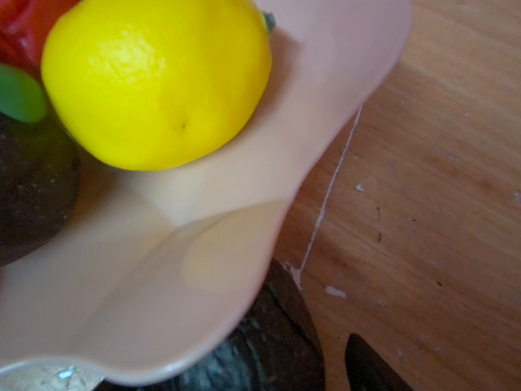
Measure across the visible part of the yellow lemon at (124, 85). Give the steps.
True span ≈ 7.5 cm
Edges: (44, 85), (266, 85)
Span in pixels = 266 − 44 = 222 px
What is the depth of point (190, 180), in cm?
10.7
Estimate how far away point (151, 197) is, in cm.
11.0
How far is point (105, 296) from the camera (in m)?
0.074
